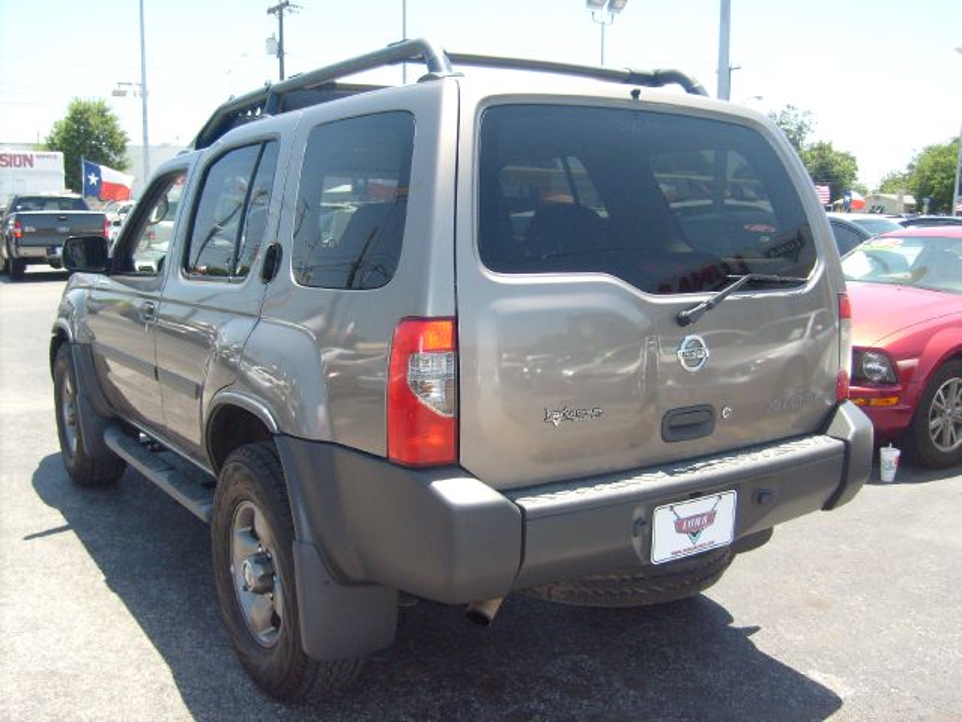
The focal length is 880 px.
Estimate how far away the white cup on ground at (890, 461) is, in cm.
540.2
